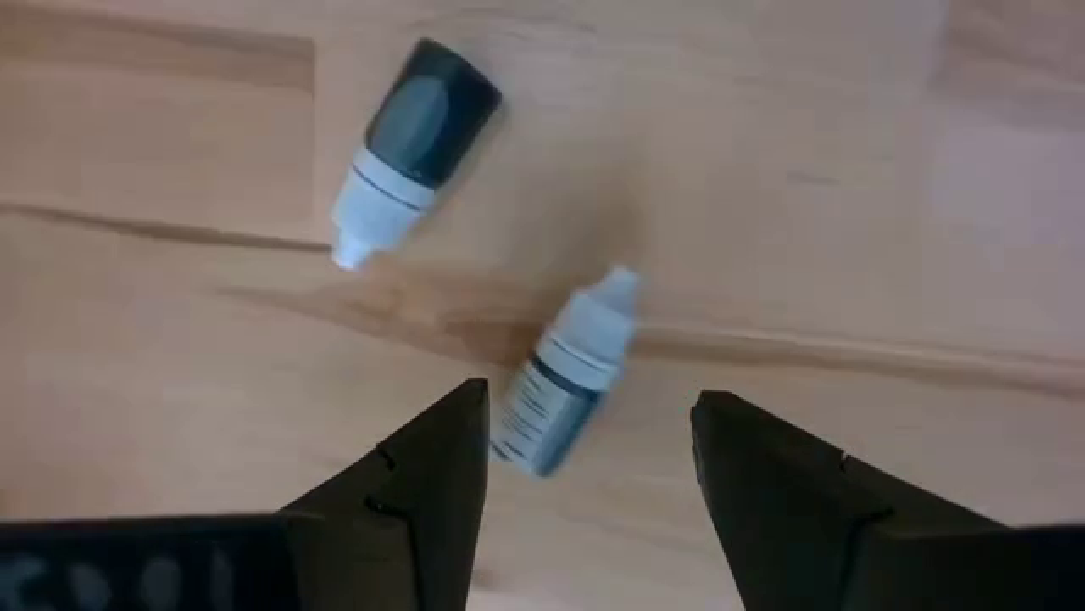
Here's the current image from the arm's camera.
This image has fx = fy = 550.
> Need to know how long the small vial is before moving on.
That's around 0.048m.
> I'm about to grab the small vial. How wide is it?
Something like 0.018m.
